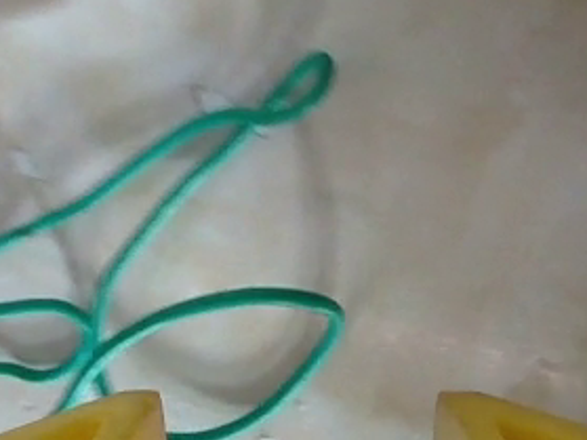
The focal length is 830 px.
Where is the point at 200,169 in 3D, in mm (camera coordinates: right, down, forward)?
(-18, -10, 163)

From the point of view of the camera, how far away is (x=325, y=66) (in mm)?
146

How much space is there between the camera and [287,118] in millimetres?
152

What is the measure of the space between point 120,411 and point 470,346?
8.1 centimetres

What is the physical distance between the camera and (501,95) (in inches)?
5.31

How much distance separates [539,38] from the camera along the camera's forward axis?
0.129 meters

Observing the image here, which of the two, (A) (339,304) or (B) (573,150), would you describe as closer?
(B) (573,150)

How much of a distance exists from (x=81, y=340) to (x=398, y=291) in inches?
3.04

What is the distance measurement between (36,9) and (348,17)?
0.213ft

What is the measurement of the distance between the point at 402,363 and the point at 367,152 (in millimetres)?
40

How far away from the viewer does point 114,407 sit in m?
0.087

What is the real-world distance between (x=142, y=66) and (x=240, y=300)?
5.0 cm

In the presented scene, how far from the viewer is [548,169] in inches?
5.33

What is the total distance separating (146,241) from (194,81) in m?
0.037

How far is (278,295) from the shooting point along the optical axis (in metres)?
0.164

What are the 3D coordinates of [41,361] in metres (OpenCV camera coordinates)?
(-0.059, 0.032, 0.197)

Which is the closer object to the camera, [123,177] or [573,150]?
[573,150]

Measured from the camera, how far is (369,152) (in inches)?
5.81

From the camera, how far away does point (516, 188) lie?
0.139 m

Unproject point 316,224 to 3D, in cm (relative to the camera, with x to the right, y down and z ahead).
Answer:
(0.4, 0.0, 15.6)
